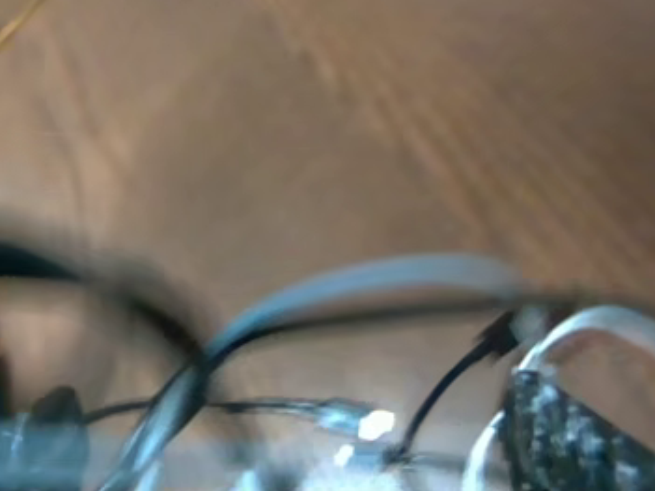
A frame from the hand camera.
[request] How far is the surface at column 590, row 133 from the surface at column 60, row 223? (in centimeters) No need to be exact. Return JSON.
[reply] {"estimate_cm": 46}
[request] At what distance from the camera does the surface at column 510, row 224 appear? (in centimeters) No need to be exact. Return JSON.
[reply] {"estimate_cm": 34}
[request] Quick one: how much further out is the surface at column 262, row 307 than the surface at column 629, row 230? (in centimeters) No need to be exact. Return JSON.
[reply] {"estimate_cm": 9}
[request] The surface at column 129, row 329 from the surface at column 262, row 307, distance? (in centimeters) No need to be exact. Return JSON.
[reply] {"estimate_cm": 12}
